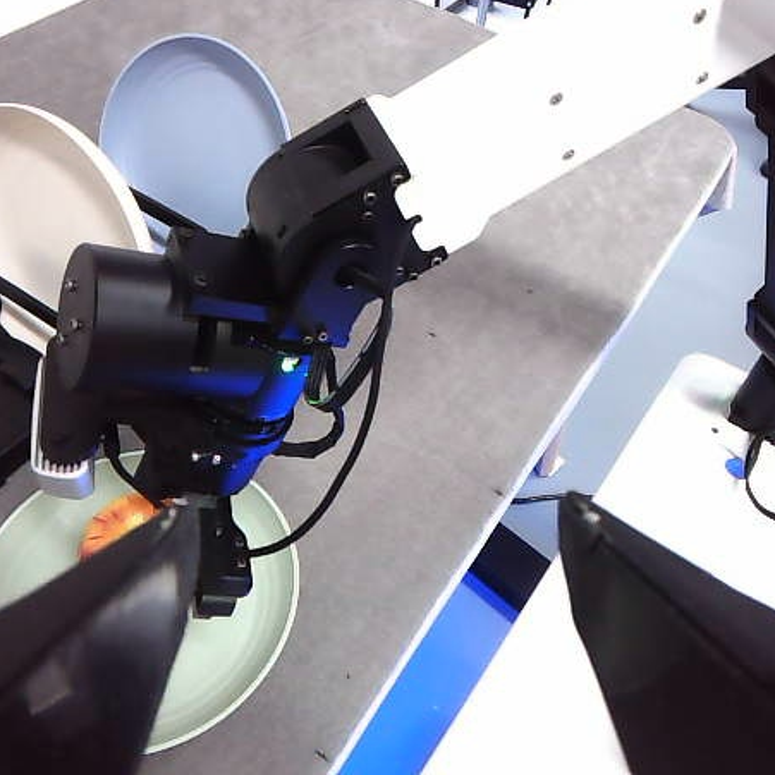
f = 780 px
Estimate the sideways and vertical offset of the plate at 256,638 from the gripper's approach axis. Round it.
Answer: Shift 8 cm to the left and 26 cm down.
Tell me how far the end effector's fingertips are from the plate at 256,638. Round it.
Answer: The plate at 256,638 is 39 cm away.
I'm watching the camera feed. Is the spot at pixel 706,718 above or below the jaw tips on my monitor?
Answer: The spot at pixel 706,718 appears below the jaw tips in the image.
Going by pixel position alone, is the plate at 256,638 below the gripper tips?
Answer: Yes.
